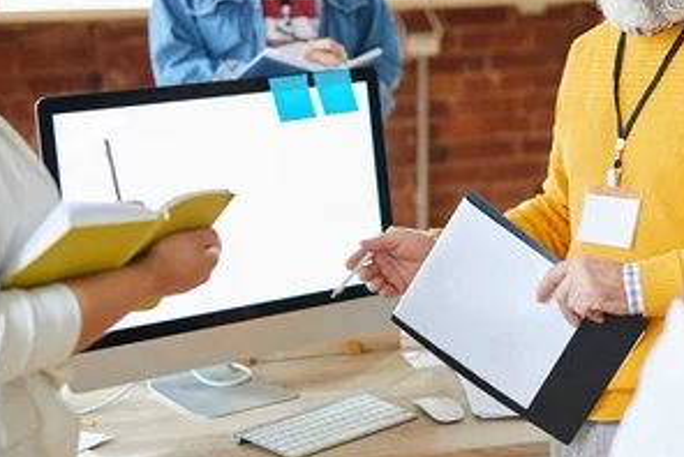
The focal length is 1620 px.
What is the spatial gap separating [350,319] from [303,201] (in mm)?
198

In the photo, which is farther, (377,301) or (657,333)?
(377,301)

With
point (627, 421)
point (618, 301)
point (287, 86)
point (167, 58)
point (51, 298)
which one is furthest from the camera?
point (167, 58)

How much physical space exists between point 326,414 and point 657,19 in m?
0.76

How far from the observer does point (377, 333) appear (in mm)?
2709

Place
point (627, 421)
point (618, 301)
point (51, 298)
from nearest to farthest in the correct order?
point (627, 421)
point (51, 298)
point (618, 301)

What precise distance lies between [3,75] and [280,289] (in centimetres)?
268

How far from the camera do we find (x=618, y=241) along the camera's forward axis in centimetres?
211

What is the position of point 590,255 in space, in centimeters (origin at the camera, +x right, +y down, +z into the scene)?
(32, 4, 210)

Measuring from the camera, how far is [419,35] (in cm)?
517

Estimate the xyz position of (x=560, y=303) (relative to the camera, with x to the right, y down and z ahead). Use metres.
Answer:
(0.28, 0.10, 2.05)

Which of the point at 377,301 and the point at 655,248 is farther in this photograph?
the point at 377,301

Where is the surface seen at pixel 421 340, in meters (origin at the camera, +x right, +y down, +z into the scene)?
(0.11, 0.15, 2.18)

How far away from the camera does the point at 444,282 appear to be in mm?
2166

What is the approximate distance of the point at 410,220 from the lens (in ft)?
18.0

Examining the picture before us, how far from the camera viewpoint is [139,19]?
16.3ft

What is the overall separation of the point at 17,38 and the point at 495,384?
306 cm

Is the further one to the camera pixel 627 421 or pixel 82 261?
pixel 82 261

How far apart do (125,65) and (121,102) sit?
2784mm

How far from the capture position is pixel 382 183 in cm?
249

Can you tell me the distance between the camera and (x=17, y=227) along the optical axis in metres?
1.58

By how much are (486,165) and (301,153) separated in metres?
3.20

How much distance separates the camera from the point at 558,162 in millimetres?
2356
